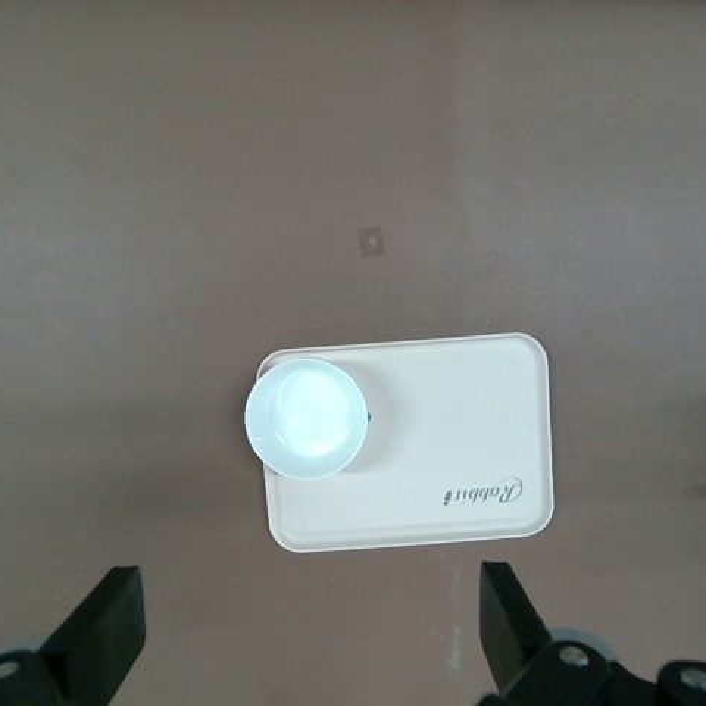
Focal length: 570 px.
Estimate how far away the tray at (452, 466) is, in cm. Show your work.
True size ≈ 22.0 cm
Edges: (400, 341), (414, 543)
Size in the image = √((414 - 400)² + (543 - 341)²) = 202 px
Distance = focal length × true size / size in the image = 570 × 22.0 / 202 = 62.1 cm
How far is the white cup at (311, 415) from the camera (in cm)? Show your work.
True size ≈ 12.1 cm
Edges: (252, 446), (361, 391)
Size in the image = √((361 - 252)² + (446 - 391)²) = 122 px
Distance = focal length × true size / size in the image = 570 × 12.1 / 122 = 56.5 cm
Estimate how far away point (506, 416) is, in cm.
60.7
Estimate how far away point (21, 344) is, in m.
0.604
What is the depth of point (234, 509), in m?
0.616
